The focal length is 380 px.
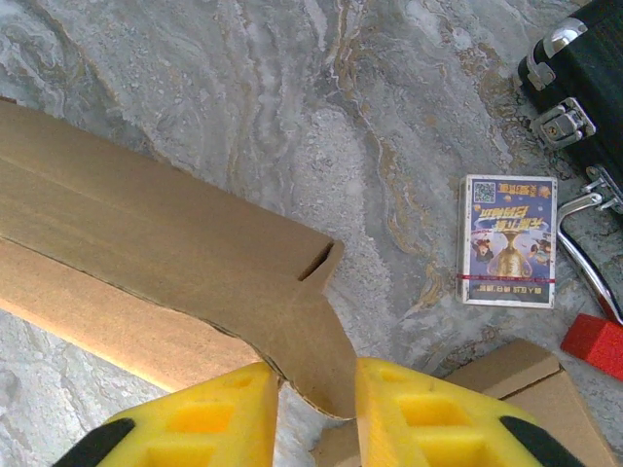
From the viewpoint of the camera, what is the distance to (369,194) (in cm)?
28.1

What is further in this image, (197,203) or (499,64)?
(499,64)

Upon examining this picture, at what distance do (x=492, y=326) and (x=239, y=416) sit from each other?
252 millimetres

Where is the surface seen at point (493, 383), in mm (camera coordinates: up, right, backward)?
(-89, 106, -222)

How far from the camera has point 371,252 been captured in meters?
0.280

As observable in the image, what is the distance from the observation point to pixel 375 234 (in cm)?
28.0

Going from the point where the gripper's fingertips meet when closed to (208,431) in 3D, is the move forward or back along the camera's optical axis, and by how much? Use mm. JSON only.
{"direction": "back", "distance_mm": 20}

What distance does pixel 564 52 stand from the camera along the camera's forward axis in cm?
21.3

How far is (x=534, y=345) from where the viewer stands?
239 millimetres

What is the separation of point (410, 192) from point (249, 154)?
0.124m

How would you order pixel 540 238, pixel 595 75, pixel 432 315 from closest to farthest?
1. pixel 595 75
2. pixel 540 238
3. pixel 432 315

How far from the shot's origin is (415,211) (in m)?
0.278

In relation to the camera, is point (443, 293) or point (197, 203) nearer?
point (197, 203)

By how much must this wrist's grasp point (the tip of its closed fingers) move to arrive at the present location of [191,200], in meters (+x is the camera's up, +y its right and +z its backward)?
(0.056, -0.077, -0.144)

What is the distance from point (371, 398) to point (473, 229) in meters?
0.211

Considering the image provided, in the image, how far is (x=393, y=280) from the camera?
0.278m

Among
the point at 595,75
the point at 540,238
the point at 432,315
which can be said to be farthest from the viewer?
the point at 432,315

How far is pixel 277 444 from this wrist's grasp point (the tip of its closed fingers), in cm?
22.6

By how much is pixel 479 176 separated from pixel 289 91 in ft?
0.496

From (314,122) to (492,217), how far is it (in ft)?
0.470

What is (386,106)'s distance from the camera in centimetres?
28.2

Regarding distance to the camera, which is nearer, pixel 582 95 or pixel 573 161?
pixel 582 95

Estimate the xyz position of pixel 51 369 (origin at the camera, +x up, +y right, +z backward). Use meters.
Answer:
(-0.108, -0.209, -0.300)

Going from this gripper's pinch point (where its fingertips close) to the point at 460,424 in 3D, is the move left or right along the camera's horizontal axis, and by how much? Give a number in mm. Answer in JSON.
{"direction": "right", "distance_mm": 25}

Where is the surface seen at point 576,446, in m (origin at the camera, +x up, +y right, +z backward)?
(-0.121, 0.150, -0.214)

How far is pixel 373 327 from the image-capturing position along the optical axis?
0.914 ft

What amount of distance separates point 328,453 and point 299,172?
195 mm
